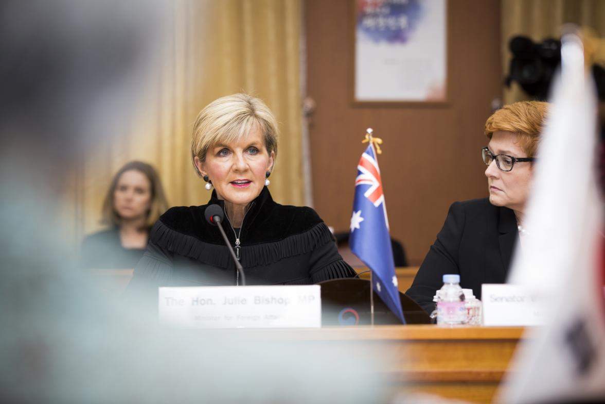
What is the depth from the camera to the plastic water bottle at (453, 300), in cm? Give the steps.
Opposite edges: (450, 274), (452, 326)
Actual size across the line of sight ≈ 8.4 cm
Size in pixels = sqrt((452 - 450)^2 + (326 - 274)^2) = 52 px
Focal length ≈ 1800 px
Depth = focal length * actual size / size in pixels = 1800 * 8.4 / 52 = 290.8 cm
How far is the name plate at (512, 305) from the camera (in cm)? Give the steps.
Opposite edges: (482, 305), (543, 305)
Actual size across the line of sight ≈ 9.7 cm
Size in pixels = 543 - 482 = 61 px
Depth = focal length * actual size / size in pixels = 1800 * 9.7 / 61 = 286.2 cm
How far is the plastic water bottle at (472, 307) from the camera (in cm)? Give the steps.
Opposite edges: (471, 289), (475, 325)
Actual size across the line of sight ≈ 6.0 cm
Size in pixels = sqrt((475 - 471)^2 + (325 - 289)^2) = 36 px
Depth = focal length * actual size / size in pixels = 1800 * 6.0 / 36 = 300.0 cm
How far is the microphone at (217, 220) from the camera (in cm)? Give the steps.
Opposite edges: (206, 207), (246, 283)
Actual size across the line of sight ≈ 14.8 cm
Size in pixels = sqrt((246 - 206)^2 + (283 - 207)^2) = 86 px
Depth = focal length * actual size / size in pixels = 1800 * 14.8 / 86 = 309.8 cm
